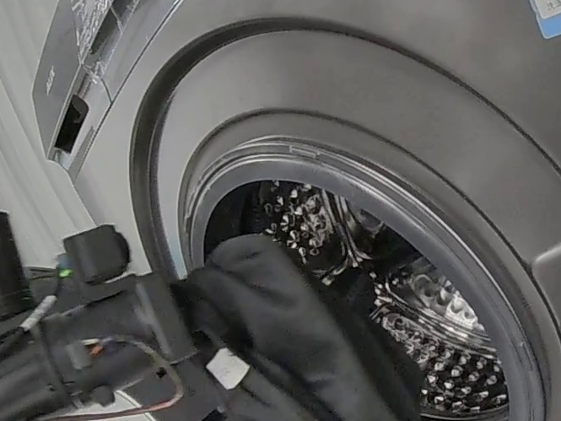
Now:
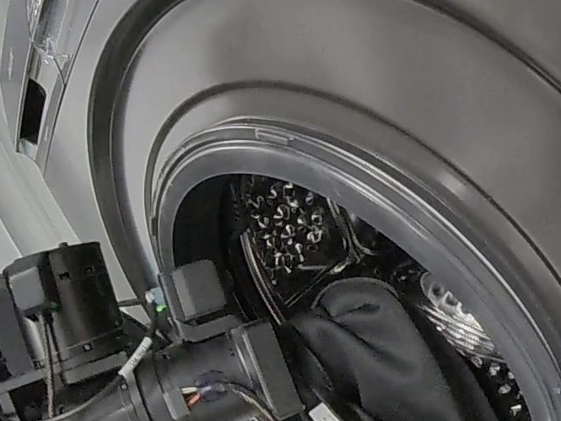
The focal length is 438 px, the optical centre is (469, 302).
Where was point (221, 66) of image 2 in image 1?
[256, 96]
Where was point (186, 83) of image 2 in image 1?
[225, 108]
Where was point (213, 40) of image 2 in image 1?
[248, 77]
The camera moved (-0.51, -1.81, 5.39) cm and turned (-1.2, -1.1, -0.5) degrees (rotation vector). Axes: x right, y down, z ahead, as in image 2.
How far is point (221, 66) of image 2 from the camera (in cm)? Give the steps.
Same point in image 1: (256, 96)
Lens distortion: too large to triangulate
Depth by eye ≈ 15.8 cm
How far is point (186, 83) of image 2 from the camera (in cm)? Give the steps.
Same point in image 1: (225, 108)
Lens distortion: too large to triangulate
Depth by eye ≈ 17.3 cm
